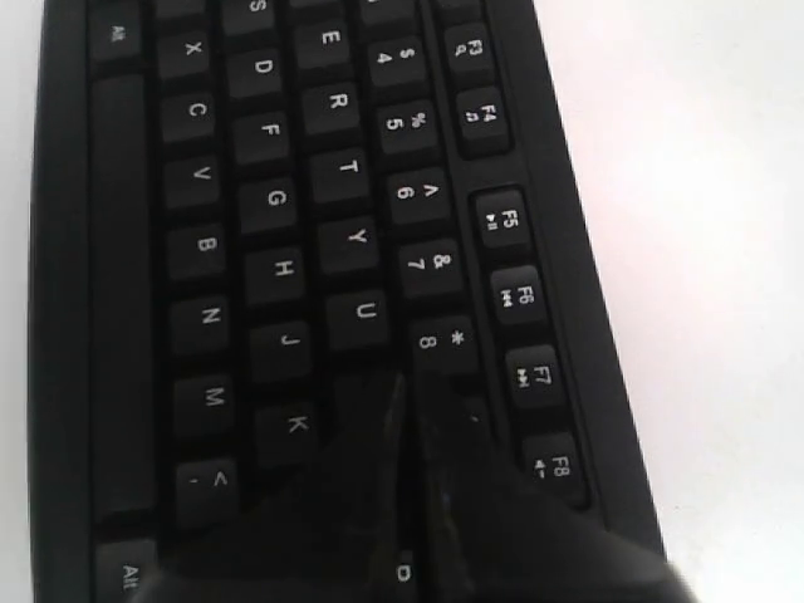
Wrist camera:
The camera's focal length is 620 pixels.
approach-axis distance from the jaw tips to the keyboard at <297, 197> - 53 mm
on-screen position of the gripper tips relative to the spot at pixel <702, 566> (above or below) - above
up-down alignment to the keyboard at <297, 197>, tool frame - up by 38 mm
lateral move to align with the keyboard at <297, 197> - left by 27 mm
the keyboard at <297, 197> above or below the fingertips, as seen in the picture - above
